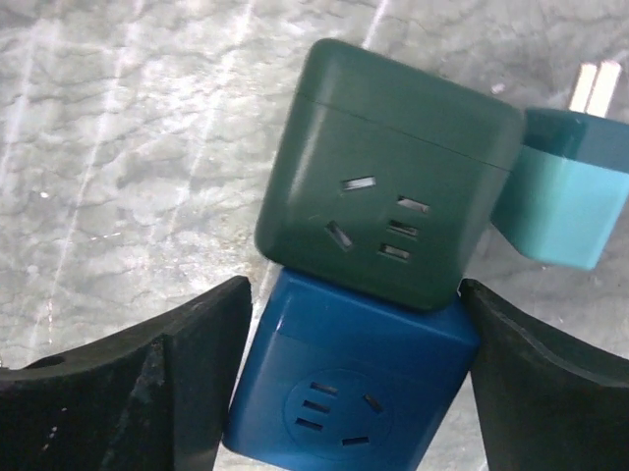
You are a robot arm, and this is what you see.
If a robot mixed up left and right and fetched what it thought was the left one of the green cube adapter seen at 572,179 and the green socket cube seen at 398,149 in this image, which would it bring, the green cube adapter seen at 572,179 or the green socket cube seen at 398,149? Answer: the green cube adapter
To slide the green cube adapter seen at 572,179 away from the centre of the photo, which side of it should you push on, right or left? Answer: left
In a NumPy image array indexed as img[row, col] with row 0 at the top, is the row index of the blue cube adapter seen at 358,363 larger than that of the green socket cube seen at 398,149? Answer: yes
